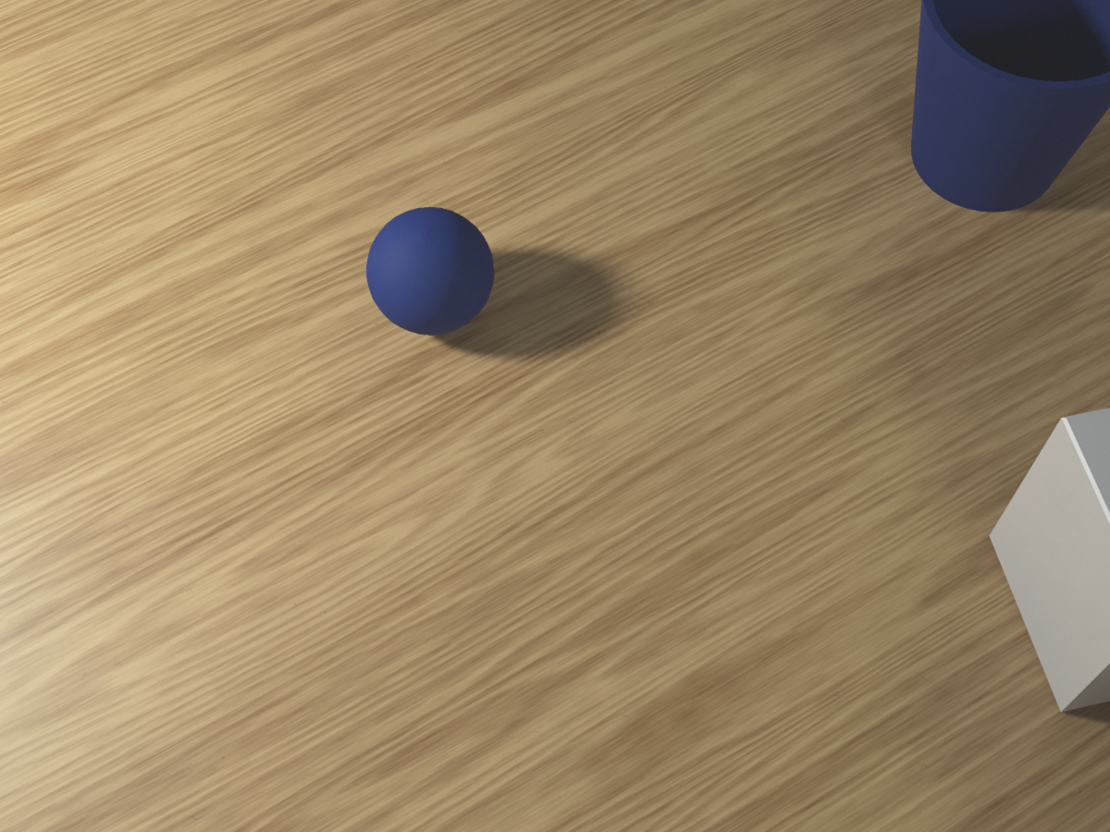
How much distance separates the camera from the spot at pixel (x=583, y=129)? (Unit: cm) 52.0
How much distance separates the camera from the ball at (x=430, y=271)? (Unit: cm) 44.4
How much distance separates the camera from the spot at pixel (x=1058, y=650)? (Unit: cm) 40.1
